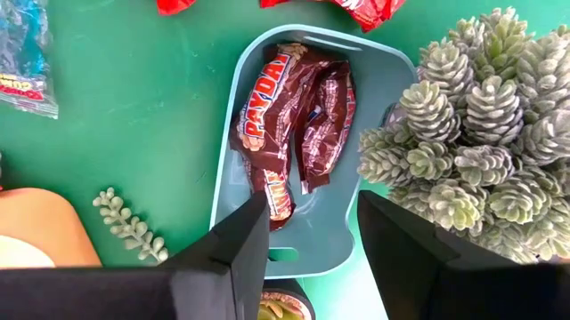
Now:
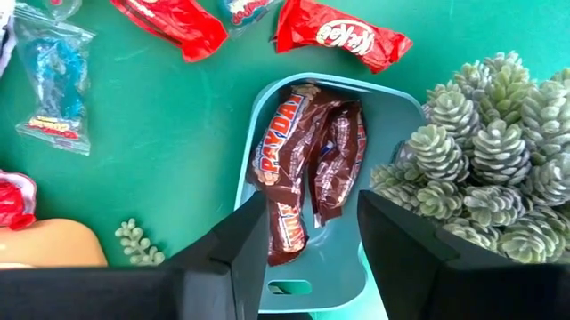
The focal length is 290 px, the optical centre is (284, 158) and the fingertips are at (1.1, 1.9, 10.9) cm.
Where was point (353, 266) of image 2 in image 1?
[340, 233]
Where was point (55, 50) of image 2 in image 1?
out of view
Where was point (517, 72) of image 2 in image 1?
[516, 24]
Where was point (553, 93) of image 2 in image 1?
[553, 45]
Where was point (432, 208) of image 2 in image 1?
[422, 169]
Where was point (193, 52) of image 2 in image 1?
[169, 3]
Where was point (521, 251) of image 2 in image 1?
[509, 209]
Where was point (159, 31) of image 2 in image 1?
out of view
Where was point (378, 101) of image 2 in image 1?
[367, 61]
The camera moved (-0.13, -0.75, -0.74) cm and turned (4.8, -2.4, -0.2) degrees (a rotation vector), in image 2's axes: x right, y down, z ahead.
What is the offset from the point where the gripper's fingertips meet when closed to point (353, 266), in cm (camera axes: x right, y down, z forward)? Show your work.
Same point in image 1: (340, 233)
Lens distortion: small
Without the rotation = (340, 233) rotated by (-4.8, 2.4, 0.2) degrees = (354, 261)
Shift in y = 261 − 266 = -5 px, too small to triangulate
Estimated depth ≈ 22.1 cm
Right of the camera = (x − centre x) × depth ÷ focal length = (353 − 284) × 22.1 ÷ 290 = 5.3 cm
Down from the camera = (y − centre y) × depth ÷ focal length = (266 − 158) × 22.1 ÷ 290 = 8.2 cm
Offset = (right, down, depth) − fingertips = (5.3, 8.2, 22.1) − (1.1, 1.9, 10.9) = (4.2, 6.3, 11.2) cm
Would closing now pinch that exact spot? no
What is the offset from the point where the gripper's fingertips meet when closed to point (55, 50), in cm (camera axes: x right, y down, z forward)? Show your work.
Same point in image 1: out of view, so can't triangulate
Estimated depth ≈ 15.8 cm
Right of the camera ≈ -12.6 cm
Down from the camera ≈ -6.0 cm
Offset = (right, down, depth) − fingertips = (-12.6, -6.0, 15.8) − (1.1, 1.9, 10.9) = (-13.7, -7.9, 4.9) cm
Would closing now pinch that exact spot? no
